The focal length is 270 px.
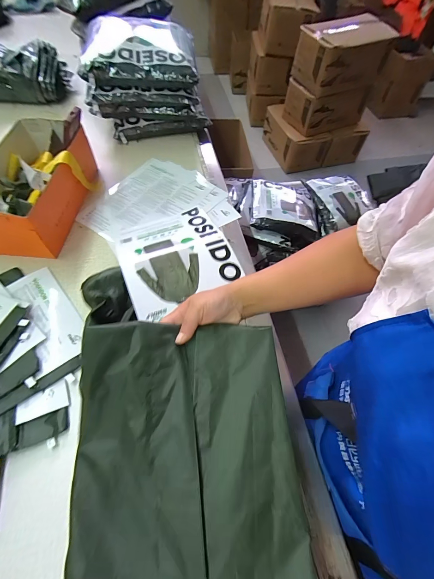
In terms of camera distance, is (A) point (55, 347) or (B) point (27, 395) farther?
(A) point (55, 347)

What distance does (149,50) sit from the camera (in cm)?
66.3

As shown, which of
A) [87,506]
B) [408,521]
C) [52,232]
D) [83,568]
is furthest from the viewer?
[52,232]

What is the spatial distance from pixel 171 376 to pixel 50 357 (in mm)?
255

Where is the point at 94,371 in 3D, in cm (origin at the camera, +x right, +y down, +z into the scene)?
(-14.1, 9.5, 31.8)

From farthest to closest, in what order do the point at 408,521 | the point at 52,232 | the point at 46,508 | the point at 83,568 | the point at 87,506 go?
the point at 52,232, the point at 46,508, the point at 87,506, the point at 83,568, the point at 408,521

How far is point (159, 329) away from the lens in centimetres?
36.0

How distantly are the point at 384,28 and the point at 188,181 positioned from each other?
2356mm

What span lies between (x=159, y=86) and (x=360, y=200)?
2.945 feet

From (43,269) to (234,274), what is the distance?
14.96 inches

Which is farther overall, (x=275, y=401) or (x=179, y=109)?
(x=179, y=109)

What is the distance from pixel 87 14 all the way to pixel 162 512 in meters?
1.15

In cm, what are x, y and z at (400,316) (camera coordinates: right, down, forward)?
(13.6, 2.0, 20.4)

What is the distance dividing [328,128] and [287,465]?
2560 millimetres

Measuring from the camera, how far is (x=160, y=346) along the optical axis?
0.35 metres

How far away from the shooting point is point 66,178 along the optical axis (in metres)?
0.57

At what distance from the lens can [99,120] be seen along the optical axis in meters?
0.74

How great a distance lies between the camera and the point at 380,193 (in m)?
2.21

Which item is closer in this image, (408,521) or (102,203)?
(408,521)

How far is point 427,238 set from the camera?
0.632 feet

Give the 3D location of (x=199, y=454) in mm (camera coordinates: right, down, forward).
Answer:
(-19, 180, 299)

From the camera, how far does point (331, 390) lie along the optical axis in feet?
1.28

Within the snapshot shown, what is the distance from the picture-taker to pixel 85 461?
294 millimetres
